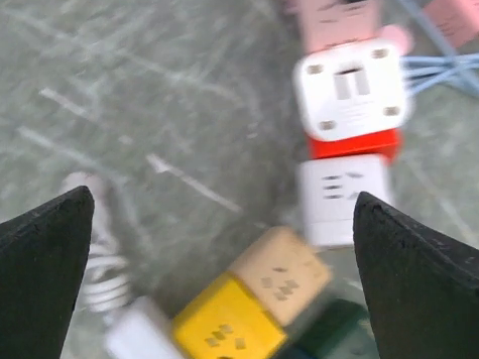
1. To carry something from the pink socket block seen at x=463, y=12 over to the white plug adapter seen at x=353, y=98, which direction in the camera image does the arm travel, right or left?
Left.
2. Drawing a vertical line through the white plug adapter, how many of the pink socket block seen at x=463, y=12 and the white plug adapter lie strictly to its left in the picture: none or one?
None.
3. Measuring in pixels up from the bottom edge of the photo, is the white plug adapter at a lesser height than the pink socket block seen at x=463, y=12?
Yes.
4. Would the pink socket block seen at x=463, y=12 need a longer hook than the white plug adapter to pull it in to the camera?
Yes.
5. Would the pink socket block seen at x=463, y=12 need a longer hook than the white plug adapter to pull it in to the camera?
Yes.
